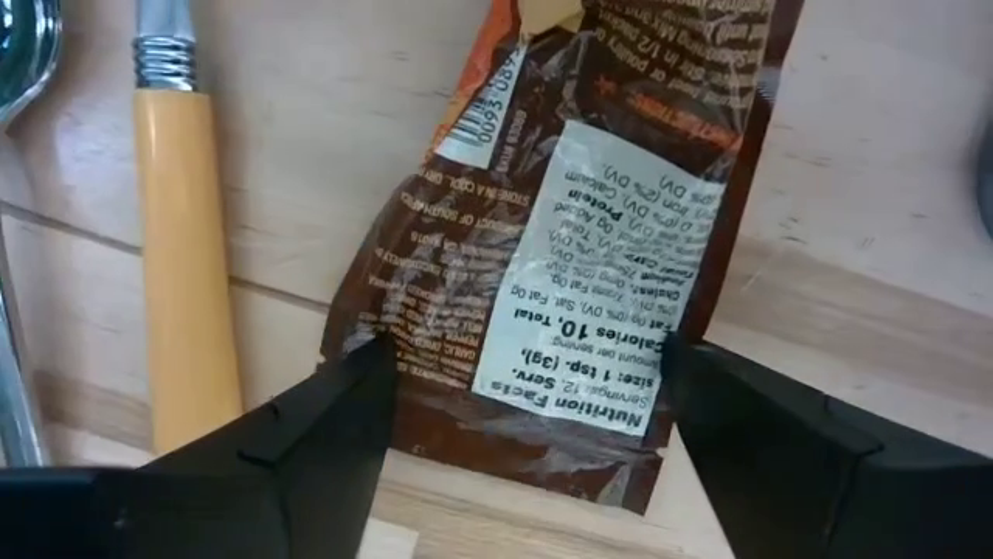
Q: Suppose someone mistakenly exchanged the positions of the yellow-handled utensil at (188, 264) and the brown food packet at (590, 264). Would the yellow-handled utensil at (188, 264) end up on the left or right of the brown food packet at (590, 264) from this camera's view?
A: right
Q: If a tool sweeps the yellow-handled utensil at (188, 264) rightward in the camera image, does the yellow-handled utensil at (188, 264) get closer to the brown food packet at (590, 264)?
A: yes
